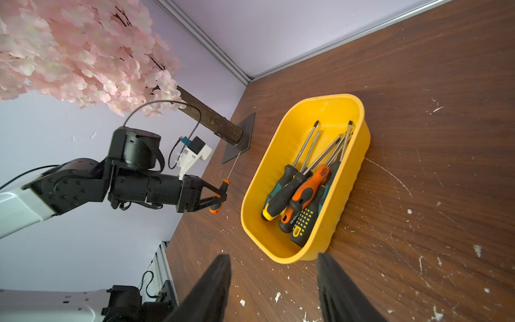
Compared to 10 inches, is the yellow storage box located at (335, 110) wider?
Nope
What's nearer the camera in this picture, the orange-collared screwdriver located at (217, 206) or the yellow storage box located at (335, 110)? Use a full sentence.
Out of the orange-collared screwdriver located at (217, 206) and the yellow storage box located at (335, 110), closest to the camera is the yellow storage box.
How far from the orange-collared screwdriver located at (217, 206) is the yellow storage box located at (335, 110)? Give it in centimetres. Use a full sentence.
The real-world distance between the yellow storage box located at (335, 110) and the orange-collared screwdriver located at (217, 206) is approximately 33.0 centimetres.
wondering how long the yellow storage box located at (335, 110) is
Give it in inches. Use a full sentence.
From one end to the other, the yellow storage box located at (335, 110) is roughly 9.8 inches.
